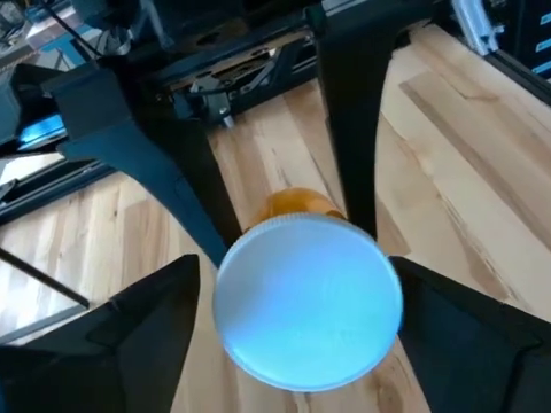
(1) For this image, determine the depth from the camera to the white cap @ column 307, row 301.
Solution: 8.7 cm
